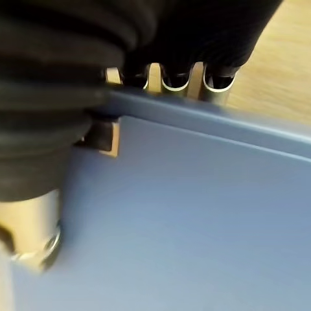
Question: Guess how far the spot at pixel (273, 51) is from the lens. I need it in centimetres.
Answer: ~16.0 centimetres.

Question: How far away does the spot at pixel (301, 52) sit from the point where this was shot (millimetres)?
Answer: ~158 millimetres.

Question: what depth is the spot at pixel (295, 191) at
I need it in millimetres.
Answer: ~106 millimetres.

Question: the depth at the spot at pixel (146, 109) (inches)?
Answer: ~3.4 inches.

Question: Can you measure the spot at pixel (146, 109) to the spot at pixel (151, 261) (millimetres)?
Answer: ~94 millimetres.

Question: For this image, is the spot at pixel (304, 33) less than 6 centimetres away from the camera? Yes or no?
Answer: No.

